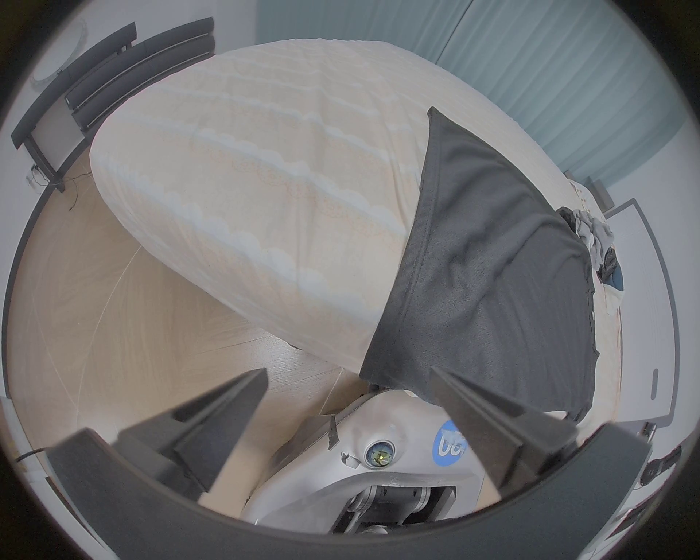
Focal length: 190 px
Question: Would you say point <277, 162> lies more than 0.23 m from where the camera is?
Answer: No.

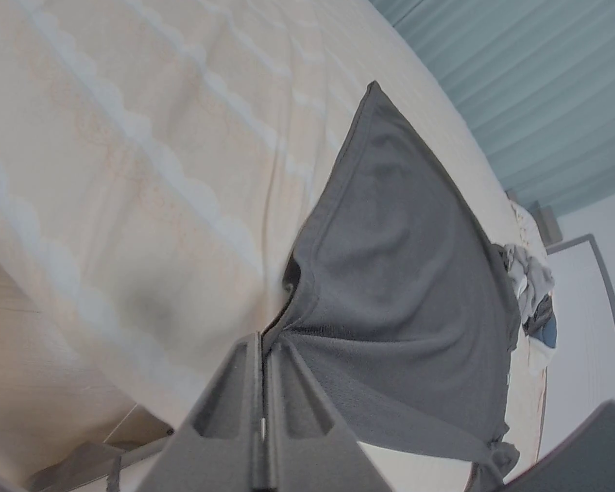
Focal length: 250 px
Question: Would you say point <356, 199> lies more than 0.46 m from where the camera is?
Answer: No.

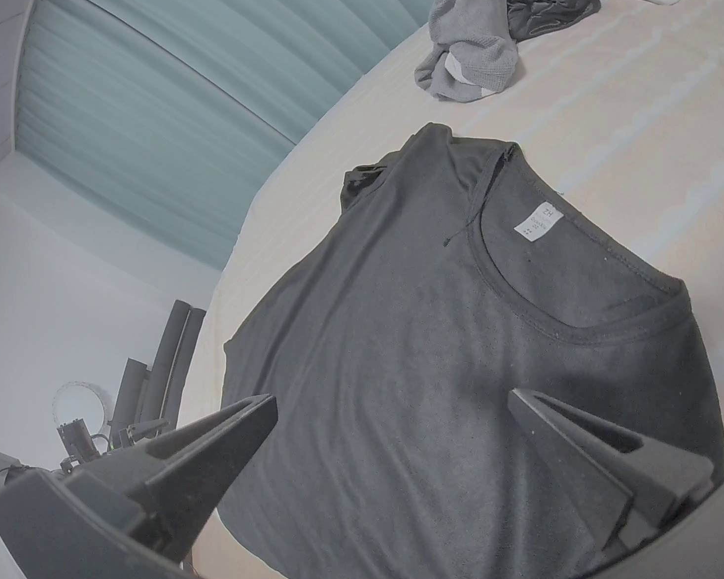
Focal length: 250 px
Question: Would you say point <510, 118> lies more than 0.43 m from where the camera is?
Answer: No.

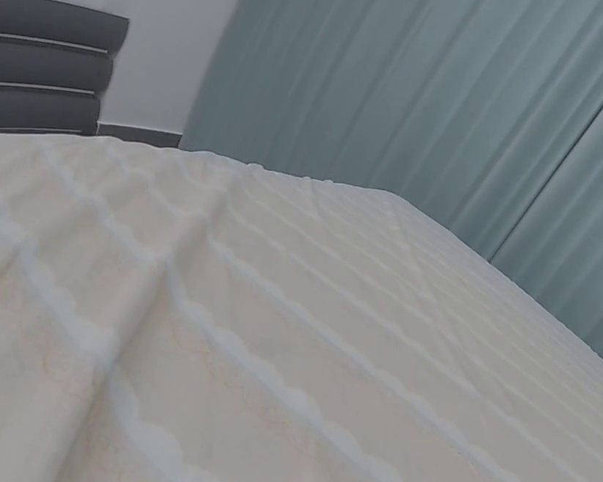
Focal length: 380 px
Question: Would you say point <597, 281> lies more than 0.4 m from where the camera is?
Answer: Yes.

